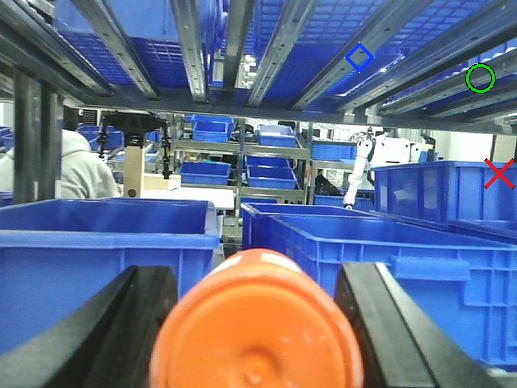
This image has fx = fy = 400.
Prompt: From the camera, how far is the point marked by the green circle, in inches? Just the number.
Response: 33.5

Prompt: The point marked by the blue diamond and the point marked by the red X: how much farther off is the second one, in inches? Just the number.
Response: 8.4

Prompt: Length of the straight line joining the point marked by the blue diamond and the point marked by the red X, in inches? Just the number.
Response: 19.7

